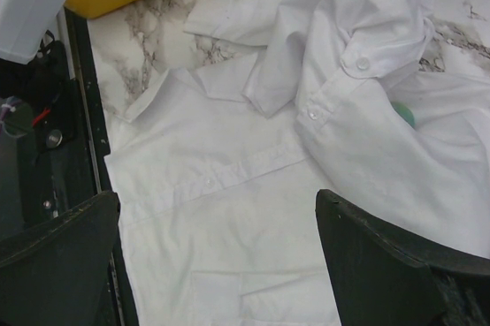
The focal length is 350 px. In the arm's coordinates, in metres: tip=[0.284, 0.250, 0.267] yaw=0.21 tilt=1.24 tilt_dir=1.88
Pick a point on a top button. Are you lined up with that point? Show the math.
Top button: pixel (363, 63)
Spot straight below the gripper: (292, 247)
Gap right in the image ≈ 0.089 m
Gap up in the image ≈ 0.151 m
Image right, in the arm's axes = (cos(yaw), sin(yaw)) = (cos(0.21), sin(0.21)) = (0.978, 0.208)
Image up, in the arm's axes = (-sin(yaw), cos(yaw)) = (-0.208, 0.978)
Move = gap right × image right + gap up × image up = 0.089 × (0.978, 0.208) + 0.151 × (-0.208, 0.978) = (0.056, 0.166) m
New position = tip + move = (0.284, 0.250) + (0.056, 0.166) = (0.340, 0.416) m
Length of the move = √(0.056² + 0.166²) = 0.175 m
Lined up (within 0.02 m)? 0.175 ≥ 0.02, so no
